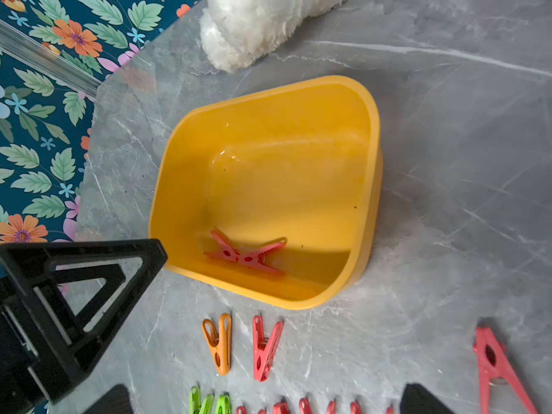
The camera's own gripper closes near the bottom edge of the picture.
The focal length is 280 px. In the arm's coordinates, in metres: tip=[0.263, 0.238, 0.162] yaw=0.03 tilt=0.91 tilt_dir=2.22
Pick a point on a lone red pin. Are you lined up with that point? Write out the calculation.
Lone red pin: pixel (498, 373)
Where the gripper would land if lowered straight down: (379, 353)
Gap right in the image ≈ 0.070 m
Gap up in the image ≈ -0.005 m
Image right, in the arm's axes = (cos(yaw), sin(yaw)) = (cos(0.03), sin(0.03)) = (1.000, 0.030)
Image up, in the arm's axes = (-sin(yaw), cos(yaw)) = (-0.030, 1.000)
Move = gap right * image right + gap up * image up = 0.070 * (1.000, 0.030) + (-0.005) * (-0.030, 1.000) = (0.070, -0.003) m
Target = tip + move = (0.263, 0.238) + (0.070, -0.003) = (0.333, 0.235) m
Length of the move = sqrt(0.070^2 + (-0.003)^2) = 0.070 m
Lined up (within 0.02 m)? 0.070 >= 0.02, so no
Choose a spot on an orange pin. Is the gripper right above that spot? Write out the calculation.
Orange pin: pixel (219, 343)
Where the gripper would land if lowered straight down: (379, 353)
Gap right in the image ≈ -0.156 m
Gap up in the image ≈ -0.001 m
Image right, in the arm's axes = (cos(yaw), sin(yaw)) = (cos(0.03), sin(0.03)) = (1.000, 0.030)
Image up, in the arm's axes = (-sin(yaw), cos(yaw)) = (-0.030, 1.000)
Move = gap right * image right + gap up * image up = -0.156 * (1.000, 0.030) + (-0.001) * (-0.030, 1.000) = (-0.156, -0.006) m
Target = tip + move = (0.263, 0.238) + (-0.156, -0.006) = (0.107, 0.232) m
Length of the move = sqrt((-0.156)^2 + (-0.006)^2) = 0.156 m
Lined up (within 0.02 m)? 0.156 >= 0.02, so no
